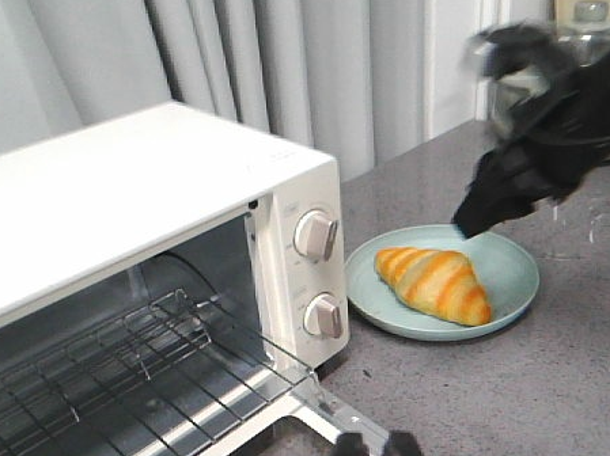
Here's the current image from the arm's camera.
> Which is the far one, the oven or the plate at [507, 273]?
The plate.
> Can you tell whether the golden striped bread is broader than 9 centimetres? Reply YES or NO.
NO.
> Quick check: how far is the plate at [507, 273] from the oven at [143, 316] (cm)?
36.3 centimetres.
